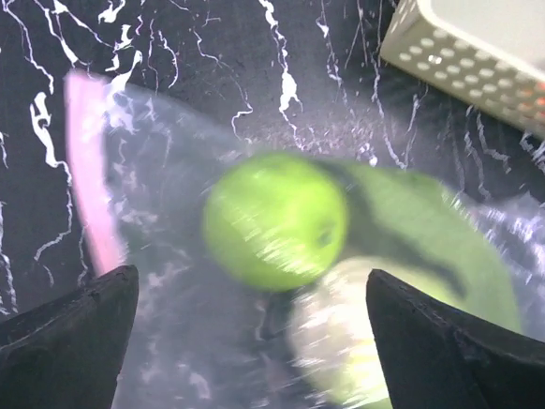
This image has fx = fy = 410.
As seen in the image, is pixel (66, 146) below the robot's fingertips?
No.
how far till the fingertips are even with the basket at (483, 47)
Measured along the approach axis, the fingertips are short of the basket by 0.14 m.
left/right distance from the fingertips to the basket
Seen from the wrist camera, the basket is offset from the fingertips by 0.13 m to the right.
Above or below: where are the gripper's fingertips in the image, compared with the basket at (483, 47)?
In the image, the gripper's fingertips are below the basket at (483, 47).
